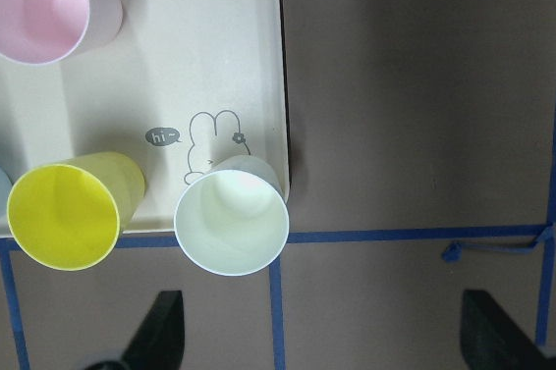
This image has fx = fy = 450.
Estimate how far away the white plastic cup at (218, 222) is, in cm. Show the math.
True span: about 8.7 cm
Edge pixels: (176, 237), (283, 201)
Span in pixels = sqrt((283 - 176)^2 + (237 - 201)^2) = 113 px
Distance from the camera = focal length * true span / span in pixels = 450 * 8.7 / 113 = 34.6 cm
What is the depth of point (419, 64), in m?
0.364
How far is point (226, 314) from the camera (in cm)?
41.0
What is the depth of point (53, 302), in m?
0.410
